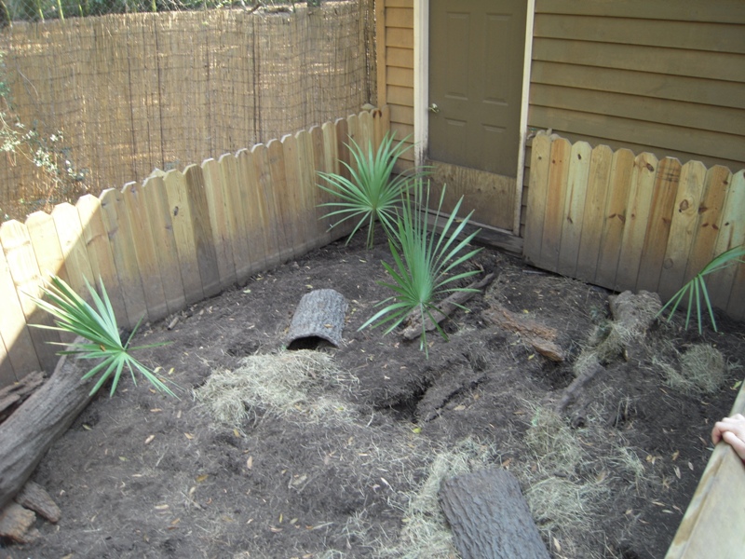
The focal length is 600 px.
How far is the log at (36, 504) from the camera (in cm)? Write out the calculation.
Edges: (21, 489), (61, 514)
True size ≈ 21.6 cm
Apparent size = sqrt((61 - 21)^2 + (514 - 489)^2) = 47 px
Distance from the camera = focal length * true size / apparent size = 600 * 21.6 / 47 = 275.7 cm
